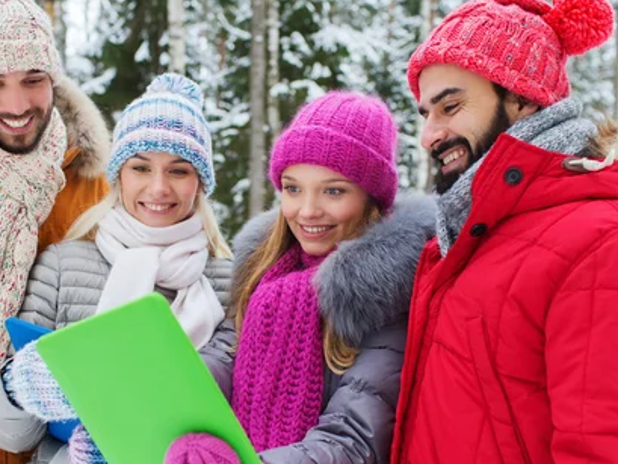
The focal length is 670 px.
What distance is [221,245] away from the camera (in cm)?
283

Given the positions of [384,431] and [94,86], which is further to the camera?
[94,86]

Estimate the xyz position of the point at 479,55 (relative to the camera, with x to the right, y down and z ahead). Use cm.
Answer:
(45, -47, 182)

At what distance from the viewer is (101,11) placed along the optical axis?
577 inches

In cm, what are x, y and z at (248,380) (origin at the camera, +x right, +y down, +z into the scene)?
(-20, 49, 220)

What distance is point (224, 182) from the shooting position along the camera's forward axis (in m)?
10.9

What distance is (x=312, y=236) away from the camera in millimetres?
2335

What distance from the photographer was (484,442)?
5.22 ft

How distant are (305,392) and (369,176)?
0.76 meters

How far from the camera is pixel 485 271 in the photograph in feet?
5.36

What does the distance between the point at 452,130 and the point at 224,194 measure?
30.3ft

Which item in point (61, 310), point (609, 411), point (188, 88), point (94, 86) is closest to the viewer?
point (609, 411)

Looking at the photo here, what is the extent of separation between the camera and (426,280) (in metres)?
1.86

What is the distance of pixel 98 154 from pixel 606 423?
7.34ft

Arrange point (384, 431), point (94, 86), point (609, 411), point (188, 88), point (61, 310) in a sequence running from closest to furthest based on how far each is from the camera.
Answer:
point (609, 411) → point (384, 431) → point (61, 310) → point (188, 88) → point (94, 86)

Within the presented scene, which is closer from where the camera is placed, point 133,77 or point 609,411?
point 609,411

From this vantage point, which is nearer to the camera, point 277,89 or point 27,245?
point 27,245

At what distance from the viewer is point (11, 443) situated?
209 centimetres

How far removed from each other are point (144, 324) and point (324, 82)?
10.3 metres

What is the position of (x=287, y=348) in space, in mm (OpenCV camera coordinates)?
(-69, 373, 2137)

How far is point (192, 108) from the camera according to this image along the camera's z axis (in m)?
2.68

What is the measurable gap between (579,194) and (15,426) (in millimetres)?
1743

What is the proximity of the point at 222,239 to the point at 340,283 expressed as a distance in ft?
3.22
